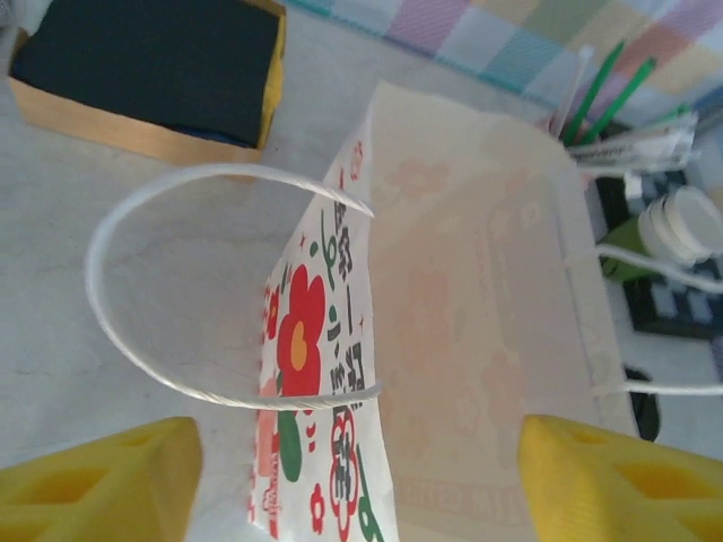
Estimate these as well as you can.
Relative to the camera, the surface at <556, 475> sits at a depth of 8 cm.
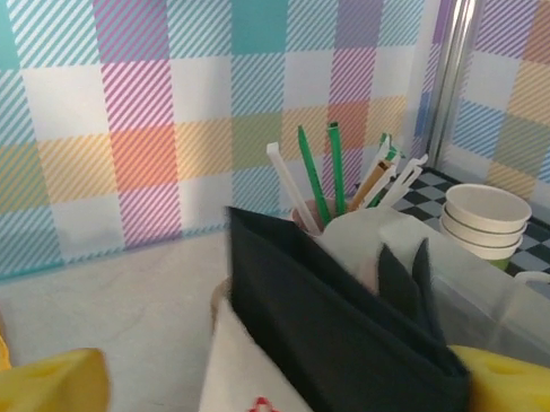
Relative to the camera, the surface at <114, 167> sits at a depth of 60 cm.
